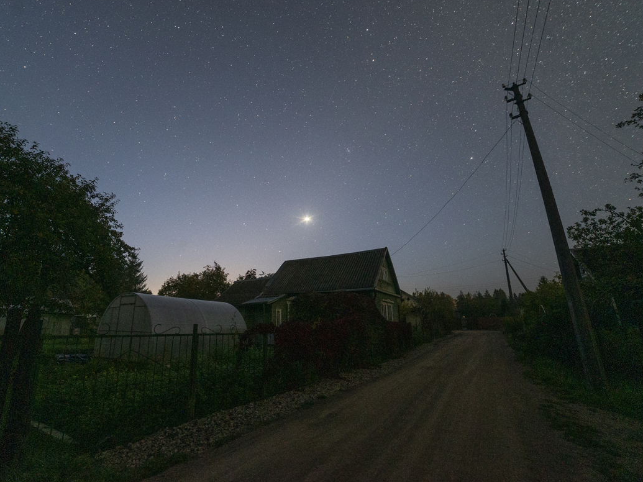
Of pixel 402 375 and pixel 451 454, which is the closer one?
pixel 451 454

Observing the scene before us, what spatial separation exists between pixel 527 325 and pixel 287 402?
1930 cm

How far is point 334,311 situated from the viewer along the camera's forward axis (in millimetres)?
14302

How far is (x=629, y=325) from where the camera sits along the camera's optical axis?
909cm

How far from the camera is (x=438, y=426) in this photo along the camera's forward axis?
540 centimetres

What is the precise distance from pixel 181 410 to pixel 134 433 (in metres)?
1.02

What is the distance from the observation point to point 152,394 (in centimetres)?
543

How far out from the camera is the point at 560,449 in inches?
176

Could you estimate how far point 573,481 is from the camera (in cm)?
357

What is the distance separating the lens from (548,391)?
8.05 metres

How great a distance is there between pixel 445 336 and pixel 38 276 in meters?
35.5

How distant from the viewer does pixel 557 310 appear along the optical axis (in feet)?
36.9

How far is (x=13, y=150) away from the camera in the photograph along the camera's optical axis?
10.3 m

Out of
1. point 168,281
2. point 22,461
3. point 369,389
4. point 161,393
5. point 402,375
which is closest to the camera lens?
point 22,461

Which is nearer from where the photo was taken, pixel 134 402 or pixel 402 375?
pixel 134 402

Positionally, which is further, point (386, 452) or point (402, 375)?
point (402, 375)

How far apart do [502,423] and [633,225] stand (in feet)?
25.7

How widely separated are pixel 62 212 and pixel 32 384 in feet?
34.6

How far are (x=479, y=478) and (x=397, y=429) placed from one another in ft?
5.88

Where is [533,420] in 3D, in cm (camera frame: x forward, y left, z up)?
(579, -396, -337)

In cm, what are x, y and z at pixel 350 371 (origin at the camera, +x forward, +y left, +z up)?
(1146, -108, -498)

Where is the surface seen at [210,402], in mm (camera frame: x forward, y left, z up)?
(6169, 2334, -3403)

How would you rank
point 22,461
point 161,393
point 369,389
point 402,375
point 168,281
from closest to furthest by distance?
point 22,461
point 161,393
point 369,389
point 402,375
point 168,281
